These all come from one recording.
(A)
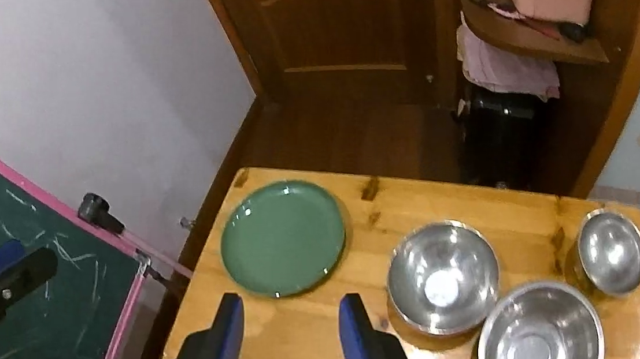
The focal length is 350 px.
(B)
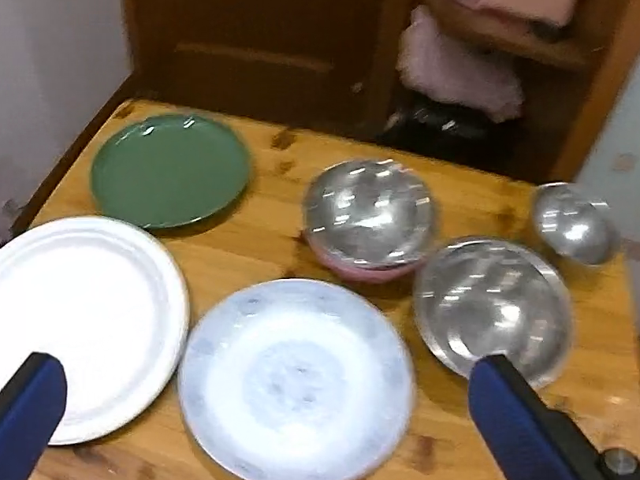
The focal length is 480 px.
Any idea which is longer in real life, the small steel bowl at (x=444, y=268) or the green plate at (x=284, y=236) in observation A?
the green plate
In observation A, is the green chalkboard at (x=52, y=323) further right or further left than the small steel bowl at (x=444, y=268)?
left
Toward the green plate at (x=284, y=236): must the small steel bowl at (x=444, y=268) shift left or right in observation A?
left
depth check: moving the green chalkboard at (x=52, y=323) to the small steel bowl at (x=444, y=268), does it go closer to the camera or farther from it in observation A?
closer
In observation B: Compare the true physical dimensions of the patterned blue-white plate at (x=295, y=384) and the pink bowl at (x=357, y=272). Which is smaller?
the pink bowl
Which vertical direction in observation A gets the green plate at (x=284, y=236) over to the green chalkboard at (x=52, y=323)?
down
